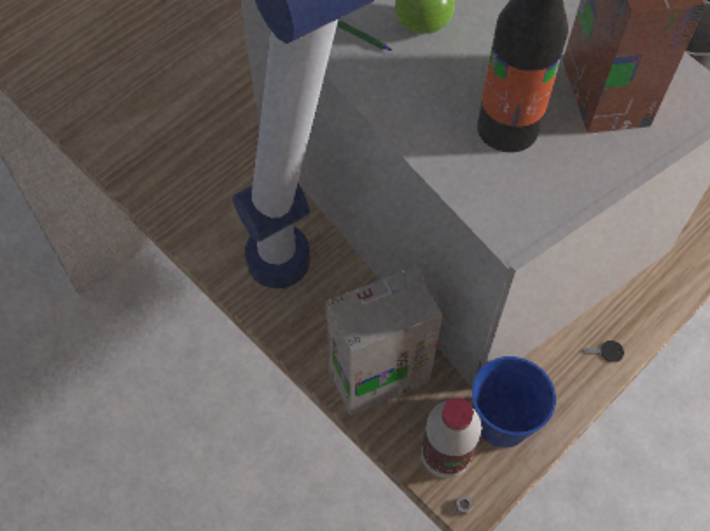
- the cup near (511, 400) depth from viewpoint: 1025 millimeters.
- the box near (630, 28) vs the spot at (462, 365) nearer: The box near (630, 28).
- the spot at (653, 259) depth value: 1103 millimeters.
